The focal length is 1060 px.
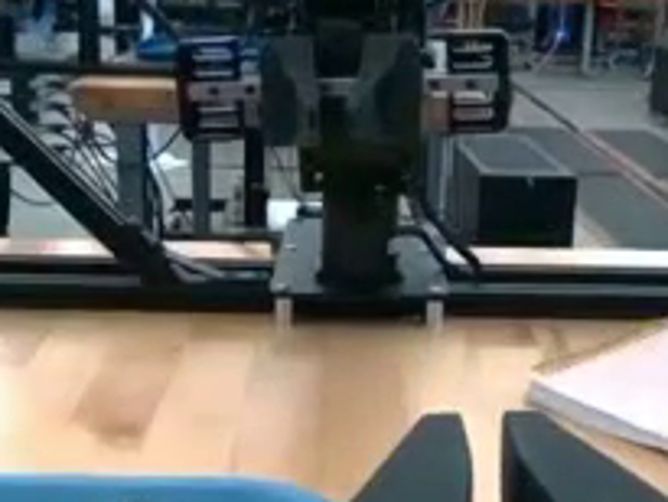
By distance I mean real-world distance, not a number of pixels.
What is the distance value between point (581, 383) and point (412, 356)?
0.119 metres

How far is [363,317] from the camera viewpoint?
767mm

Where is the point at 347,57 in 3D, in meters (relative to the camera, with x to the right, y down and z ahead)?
(0.008, -0.107, 0.590)

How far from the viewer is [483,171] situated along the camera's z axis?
2.628m

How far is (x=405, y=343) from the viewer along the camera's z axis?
719mm

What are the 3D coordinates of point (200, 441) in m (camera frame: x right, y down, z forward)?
(-0.071, 0.103, 0.572)

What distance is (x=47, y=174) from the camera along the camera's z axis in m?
0.782

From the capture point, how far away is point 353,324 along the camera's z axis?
29.74 inches

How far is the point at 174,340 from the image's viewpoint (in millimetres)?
718

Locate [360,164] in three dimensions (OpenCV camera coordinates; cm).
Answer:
(2.0, -6.1, 76.0)

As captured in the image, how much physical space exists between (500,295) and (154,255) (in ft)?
0.840

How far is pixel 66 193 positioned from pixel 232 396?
24.0 cm

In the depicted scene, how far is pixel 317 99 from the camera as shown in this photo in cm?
57.3

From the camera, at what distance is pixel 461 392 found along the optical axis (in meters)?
0.638

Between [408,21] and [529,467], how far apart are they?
0.558 metres

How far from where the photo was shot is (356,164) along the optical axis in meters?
0.760
